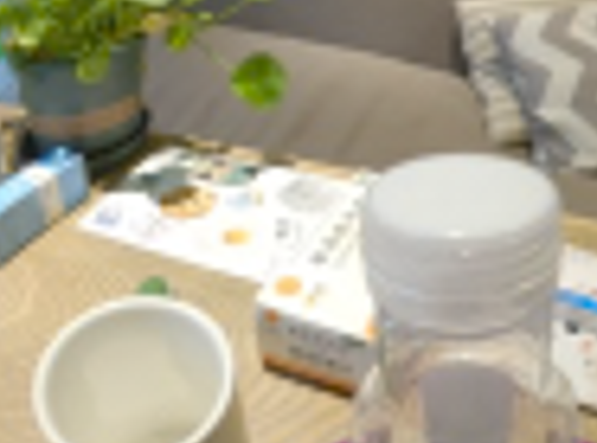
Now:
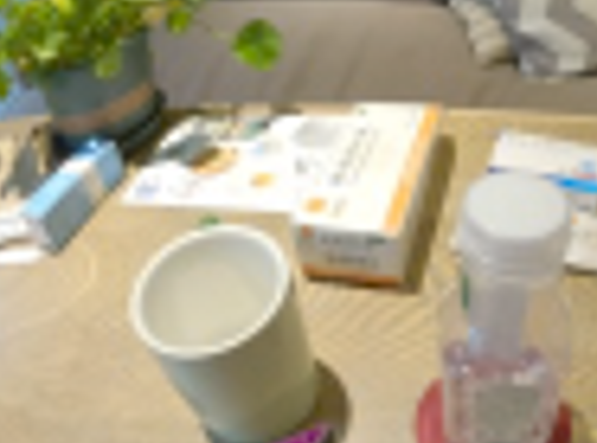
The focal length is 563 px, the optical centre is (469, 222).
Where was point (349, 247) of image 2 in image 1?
[319, 345]
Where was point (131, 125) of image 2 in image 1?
[107, 141]
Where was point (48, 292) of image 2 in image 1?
out of view
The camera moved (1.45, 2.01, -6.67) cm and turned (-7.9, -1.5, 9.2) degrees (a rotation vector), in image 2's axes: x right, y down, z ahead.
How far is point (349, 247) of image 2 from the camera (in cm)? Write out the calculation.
In image 1: (319, 345)
Lens distortion: too large to triangulate
Estimated depth ~ 36.4 cm
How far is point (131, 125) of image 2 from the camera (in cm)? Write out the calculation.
In image 1: (107, 141)
Lens distortion: too large to triangulate
Estimated depth ~ 49.8 cm
